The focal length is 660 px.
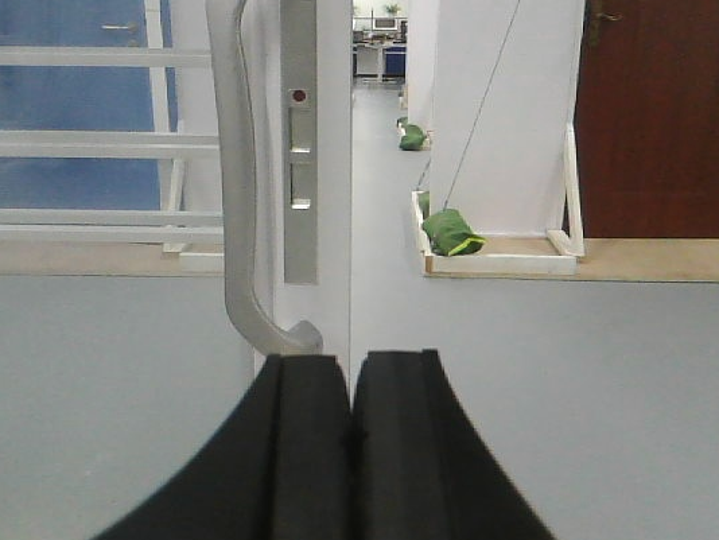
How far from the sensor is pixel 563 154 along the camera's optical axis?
309.1 cm

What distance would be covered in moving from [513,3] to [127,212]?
2.73 m

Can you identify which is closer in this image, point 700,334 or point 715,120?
point 700,334

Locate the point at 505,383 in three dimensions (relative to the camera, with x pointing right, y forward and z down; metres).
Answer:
(0.428, 2.003, 0.331)

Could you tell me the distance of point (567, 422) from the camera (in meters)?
1.81

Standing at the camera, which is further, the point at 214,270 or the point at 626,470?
the point at 626,470

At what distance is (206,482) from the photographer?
0.09 metres

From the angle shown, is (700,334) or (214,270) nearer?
(214,270)

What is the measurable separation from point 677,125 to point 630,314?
1092 millimetres

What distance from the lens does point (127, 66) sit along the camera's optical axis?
1.555 feet

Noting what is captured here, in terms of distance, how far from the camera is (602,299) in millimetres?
2578

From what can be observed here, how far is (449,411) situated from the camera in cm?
10.1

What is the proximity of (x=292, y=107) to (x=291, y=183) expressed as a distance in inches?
2.16

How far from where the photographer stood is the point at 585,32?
2898 mm

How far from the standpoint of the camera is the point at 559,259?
9.236 feet

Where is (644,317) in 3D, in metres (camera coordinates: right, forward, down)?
(1.009, 2.421, 0.165)

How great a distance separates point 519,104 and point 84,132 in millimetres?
2772
